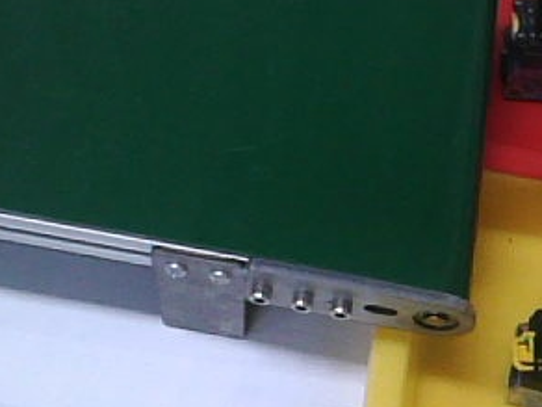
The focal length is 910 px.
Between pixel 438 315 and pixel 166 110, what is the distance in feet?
0.402

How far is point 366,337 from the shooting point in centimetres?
37.3

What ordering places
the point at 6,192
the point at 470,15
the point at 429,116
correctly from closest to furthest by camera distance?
1. the point at 6,192
2. the point at 429,116
3. the point at 470,15

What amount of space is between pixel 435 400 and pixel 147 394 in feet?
0.373

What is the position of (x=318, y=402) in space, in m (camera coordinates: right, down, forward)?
(0.019, 0.079, 0.359)

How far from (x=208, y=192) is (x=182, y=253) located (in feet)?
0.081

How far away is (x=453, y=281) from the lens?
1.013ft

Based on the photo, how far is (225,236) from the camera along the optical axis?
31.3 centimetres

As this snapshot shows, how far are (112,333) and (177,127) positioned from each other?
92mm

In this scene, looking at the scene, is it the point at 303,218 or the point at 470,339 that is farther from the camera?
the point at 470,339

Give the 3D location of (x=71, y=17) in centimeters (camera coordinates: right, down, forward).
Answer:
(-7.5, -7.0, 35.4)

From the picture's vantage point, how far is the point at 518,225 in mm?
394

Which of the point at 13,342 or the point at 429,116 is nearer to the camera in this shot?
the point at 429,116

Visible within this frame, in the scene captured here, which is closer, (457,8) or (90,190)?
(90,190)

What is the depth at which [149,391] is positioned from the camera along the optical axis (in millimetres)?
358

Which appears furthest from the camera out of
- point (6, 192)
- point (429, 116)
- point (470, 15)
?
point (470, 15)

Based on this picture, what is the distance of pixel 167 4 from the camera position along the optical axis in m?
0.359

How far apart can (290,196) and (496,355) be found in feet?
0.382

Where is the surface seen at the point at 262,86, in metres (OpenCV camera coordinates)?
(-0.003, -0.044, 0.344)

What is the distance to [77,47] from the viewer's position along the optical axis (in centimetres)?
34.8

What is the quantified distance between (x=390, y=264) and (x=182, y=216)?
7.3 centimetres

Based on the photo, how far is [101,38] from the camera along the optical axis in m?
0.350

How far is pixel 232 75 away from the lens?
34.5 cm
